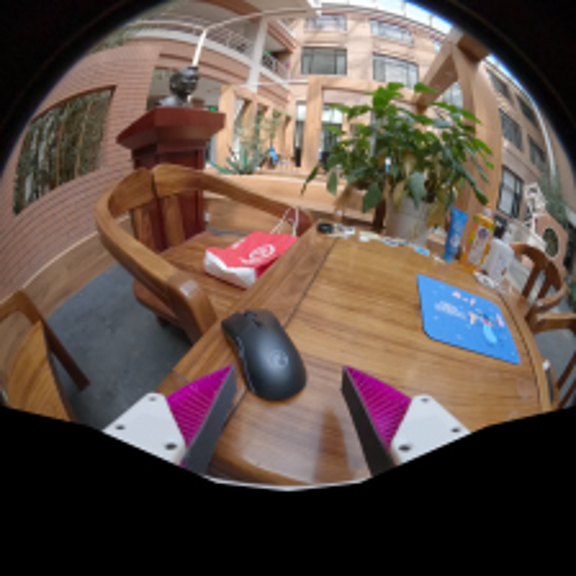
Could you tell me the width of the dark oval mouse, in millimetres? Answer: 54
What is the depth value of the dark oval mouse, in millimetres? Answer: 202
